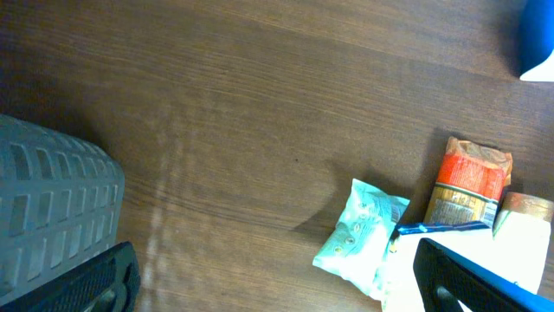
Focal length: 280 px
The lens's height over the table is 377 mm.
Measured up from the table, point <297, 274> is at 0 mm.
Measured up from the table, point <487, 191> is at 36 mm.
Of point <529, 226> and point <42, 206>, point <529, 226> is lower.
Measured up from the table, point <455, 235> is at 76 mm.
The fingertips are 280 mm off the table.
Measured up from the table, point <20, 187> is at 188 mm.
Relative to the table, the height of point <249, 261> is 0 mm.
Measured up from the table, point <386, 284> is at 47 mm.
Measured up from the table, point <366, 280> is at 42 mm.
